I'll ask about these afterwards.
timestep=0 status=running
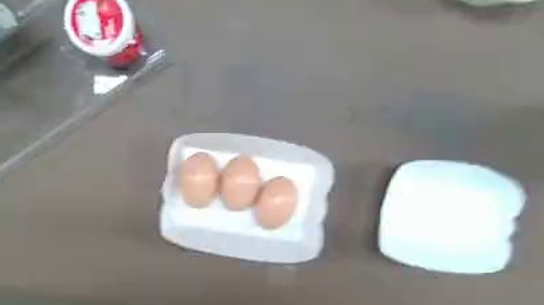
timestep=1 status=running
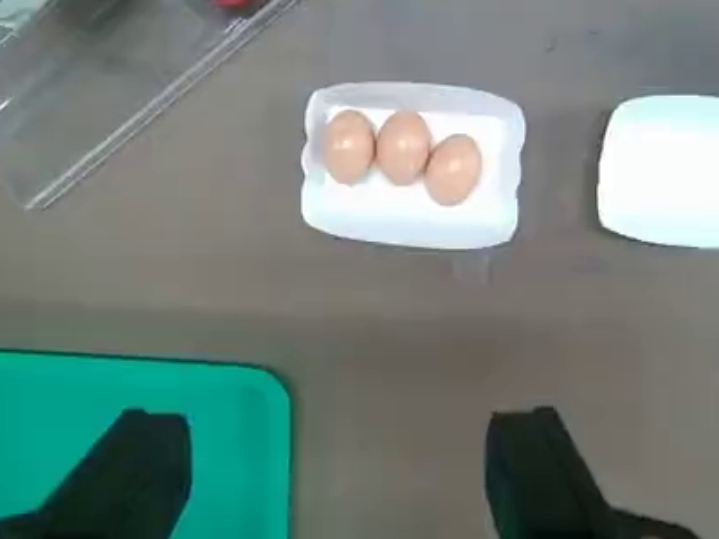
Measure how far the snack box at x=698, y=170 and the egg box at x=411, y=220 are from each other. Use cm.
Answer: Roughly 22.8 cm.
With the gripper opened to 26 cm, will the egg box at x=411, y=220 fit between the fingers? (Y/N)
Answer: Y.
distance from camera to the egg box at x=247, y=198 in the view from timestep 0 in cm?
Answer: Roughly 54.3 cm.
